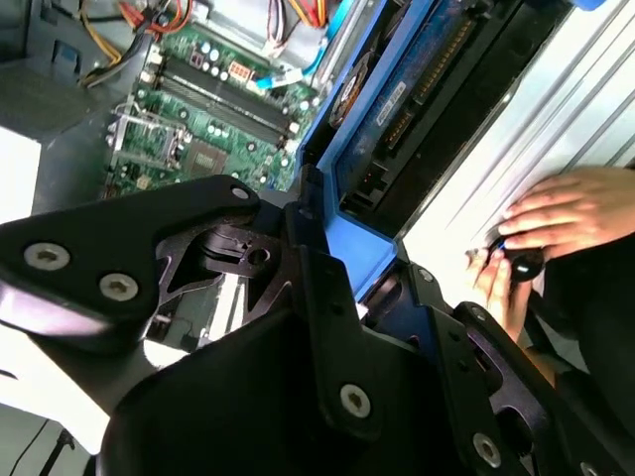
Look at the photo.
What's the z-distance of pixel [514, 400] from the camera?
A: 10 cm B: 2 cm C: 6 cm D: 3 cm
A
What's the z-distance of pixel [428, 121] from the camera?
A: 19 cm B: 13 cm C: 27 cm
B
What's the z-distance of pixel [566, 184] from the camera?
A: 67 cm B: 44 cm C: 29 cm D: 19 cm
B
